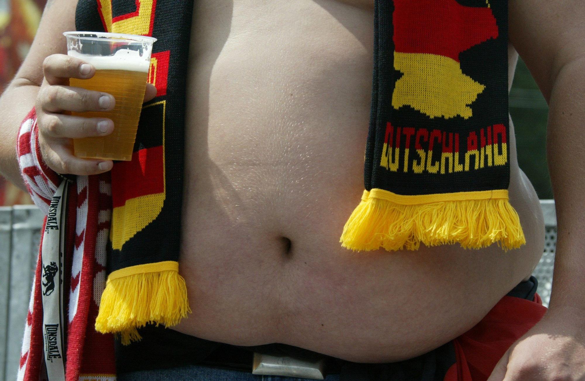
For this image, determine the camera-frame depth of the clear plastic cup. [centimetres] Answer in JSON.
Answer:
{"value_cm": 83.6}
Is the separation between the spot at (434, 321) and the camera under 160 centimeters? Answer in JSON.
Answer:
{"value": true}
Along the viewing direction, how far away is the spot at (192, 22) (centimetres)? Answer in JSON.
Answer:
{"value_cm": 94.9}
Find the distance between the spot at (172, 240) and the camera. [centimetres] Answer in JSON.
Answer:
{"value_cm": 88.0}
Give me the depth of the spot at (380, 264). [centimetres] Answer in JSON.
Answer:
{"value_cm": 85.0}
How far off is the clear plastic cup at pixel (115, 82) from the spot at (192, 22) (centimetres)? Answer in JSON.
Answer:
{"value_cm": 15.5}
